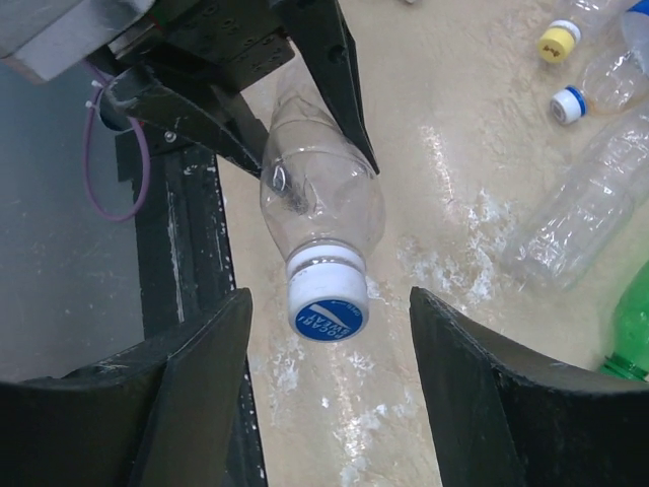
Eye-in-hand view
does the tool need to go right to center on the green bottle
yes
Tell me the sideways offset of the yellow cap at (558, 43) relative to the end effector. Give it in inches. Reply in plain English.
The lateral shift required before the jaws line up with the yellow cap at (558, 43) is 8.0 inches right.
How far does the TCP still need to travel forward to reach the level of the green bottle? Give it in inches. Reply in plain English.
Moving straight along its axis, the tool tip reaches the level of the green bottle after 1.8 inches.
How much more must the gripper move forward for its fingers to be level with the yellow cap at (558, 43)? Give it in inches. Reply in plain English.
Along the tool axis, the yellow cap at (558, 43) sits beyond the tool tip by 11.3 inches.
What distance lies between the white cap at (328, 291) and the tips of the gripper? Give it in inches. Reply in plain English.
The gap from the gripper tips to the white cap at (328, 291) is around 0.6 inches.
